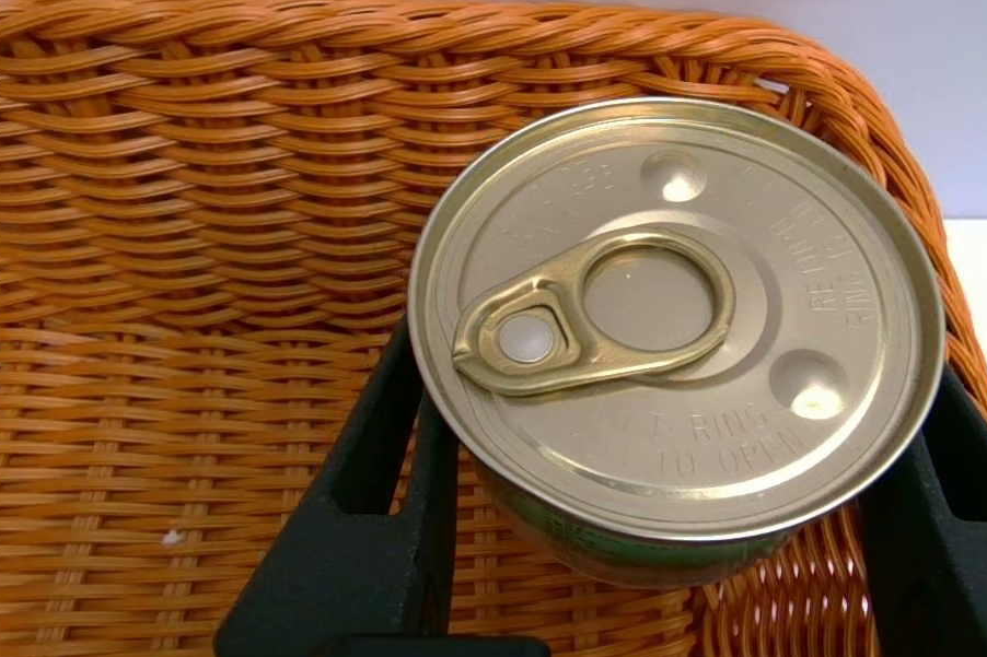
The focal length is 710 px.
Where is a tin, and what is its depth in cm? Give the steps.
Position in the image: (643, 312)
Edge pixels: (470, 448), (888, 194)
Size in pixels = sqrt((888 - 470)^2 + (448 - 194)^2) = 489 px
Real size ≈ 6.9 cm
Distance = focal length * real size / size in pixels = 710 * 6.9 / 489 = 10.0 cm
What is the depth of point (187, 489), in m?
0.172
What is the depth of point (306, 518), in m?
0.082
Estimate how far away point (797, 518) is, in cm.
8.3
